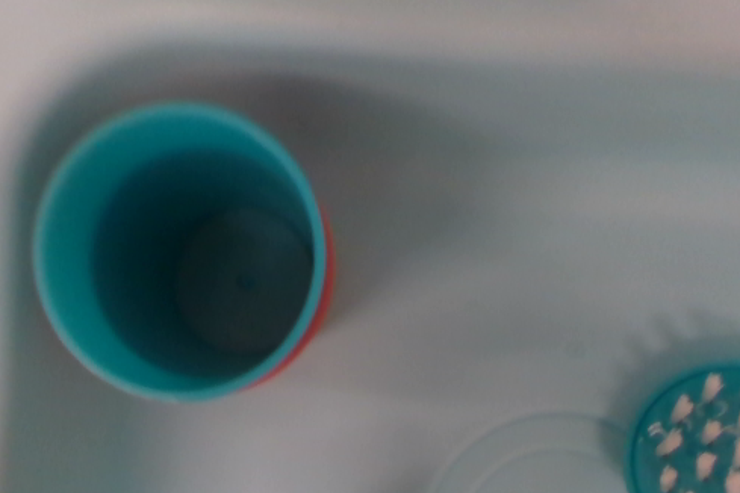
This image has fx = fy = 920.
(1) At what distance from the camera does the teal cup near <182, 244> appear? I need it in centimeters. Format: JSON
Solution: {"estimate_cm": 18.1}
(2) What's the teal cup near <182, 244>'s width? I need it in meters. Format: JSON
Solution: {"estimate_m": 0.041}
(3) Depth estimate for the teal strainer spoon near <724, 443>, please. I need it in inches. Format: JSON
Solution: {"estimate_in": 7.0}
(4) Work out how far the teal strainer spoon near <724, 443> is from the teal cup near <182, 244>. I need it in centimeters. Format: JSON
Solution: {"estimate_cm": 11.2}
